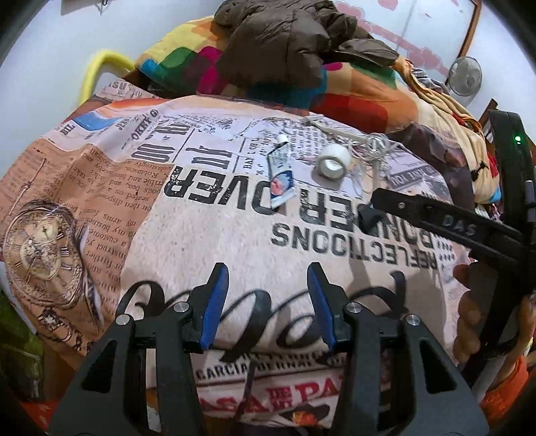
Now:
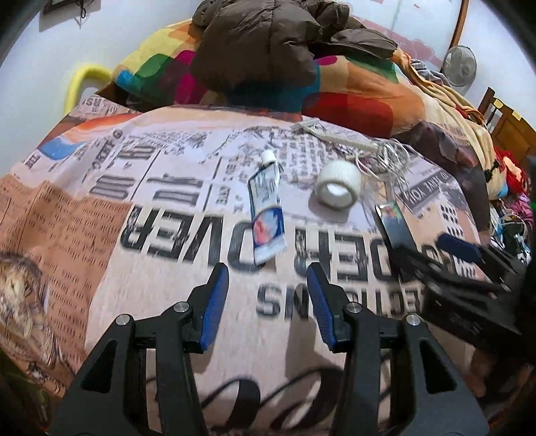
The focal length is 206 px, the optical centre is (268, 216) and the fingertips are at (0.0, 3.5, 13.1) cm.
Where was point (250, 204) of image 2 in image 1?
[268, 170]
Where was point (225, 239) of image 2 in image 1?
[250, 191]
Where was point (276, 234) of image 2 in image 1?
[288, 187]
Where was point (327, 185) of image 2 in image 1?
[325, 160]
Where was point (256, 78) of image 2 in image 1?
[273, 79]
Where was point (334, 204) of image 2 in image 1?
[330, 176]
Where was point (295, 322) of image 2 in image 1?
[299, 251]
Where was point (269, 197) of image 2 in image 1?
[283, 164]
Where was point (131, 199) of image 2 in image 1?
[173, 162]
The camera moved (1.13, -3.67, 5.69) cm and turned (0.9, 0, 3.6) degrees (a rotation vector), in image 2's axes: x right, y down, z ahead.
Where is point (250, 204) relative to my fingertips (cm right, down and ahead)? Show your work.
Same point in image 1: (268, 170)
Lens distortion: small
With the camera's turn undone = (268, 170) rotated by (-0.9, 0, -3.6) degrees = (265, 173)
Shift in y = 173 - 204 = -31 px
Pixels from centre = 173 - 216 = -43 px
Depth = (focal length * move down - pixels from centre * move ahead) / shift = (206 * (-3.67) - (-43) * 5.69) / (-31) = (-756.02 - (-244.67)) / (-31) = -511.35 / (-31) = 16.5 cm
Right of the camera = (x - centre x) * depth / focal length = (250 - 268) * 16.5 / 206 = -1.4 cm
Down from the camera = (y - centre y) * depth / focal length = (204 - 216) * 16.5 / 206 = -1.0 cm
Offset = (right, down, depth) - fingertips = (-1.4, -1.0, 16.5) - (0.0, 3.5, 13.1) = (-1.4, -4.5, 3.4) cm
Would the fingertips close on that exact spot? no
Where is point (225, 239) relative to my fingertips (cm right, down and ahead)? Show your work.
Same point in image 1: (250, 191)
Lens distortion: small
With the camera's turn undone = (250, 191) rotated by (-0.9, 0, -3.6) degrees = (249, 195)
Shift in y = 195 - 239 = -44 px
Pixels from centre = 195 - 216 = -21 px
Depth = (focal length * move down - pixels from centre * move ahead) / shift = (206 * (-3.67) - (-21) * 5.69) / (-44) = (-756.02 - (-119.49)) / (-44) = -636.53 / (-44) = 14.5 cm
Right of the camera = (x - centre x) * depth / focal length = (225 - 268) * 14.5 / 206 = -3.0 cm
Down from the camera = (y - centre y) * depth / focal length = (239 - 216) * 14.5 / 206 = 1.6 cm
Offset = (right, down, depth) - fingertips = (-3.0, 1.6, 14.5) - (0.0, 3.5, 13.1) = (-3.0, -1.9, 1.4) cm
Would the fingertips close on that exact spot? no
